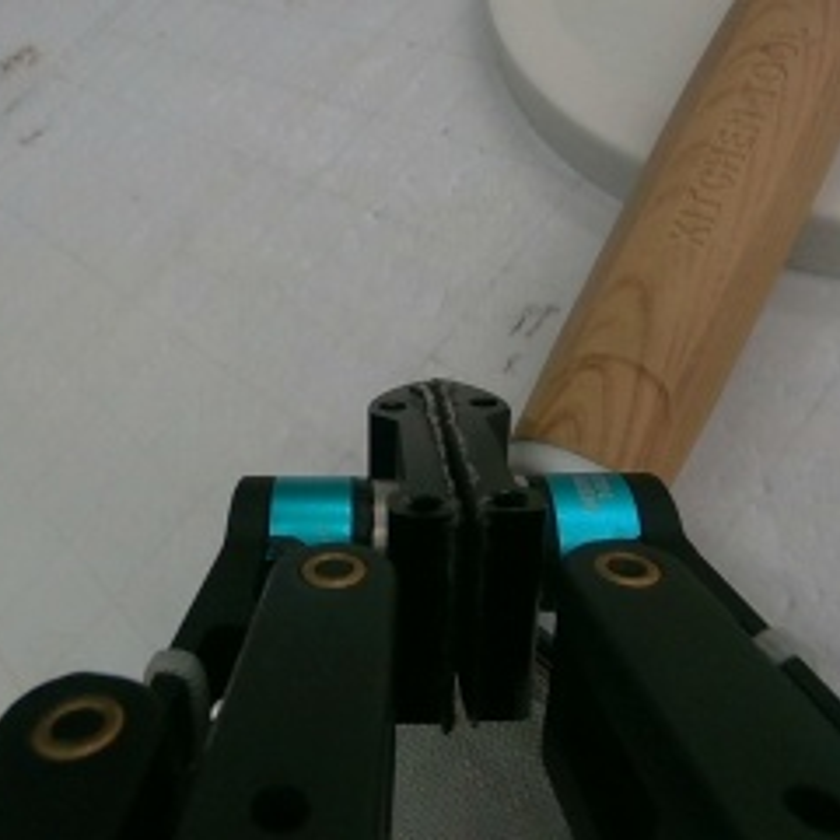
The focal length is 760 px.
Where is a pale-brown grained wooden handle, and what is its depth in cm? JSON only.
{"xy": [691, 260], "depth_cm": 10.9}
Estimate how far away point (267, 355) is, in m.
0.16
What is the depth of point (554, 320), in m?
0.14
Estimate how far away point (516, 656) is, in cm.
7.9
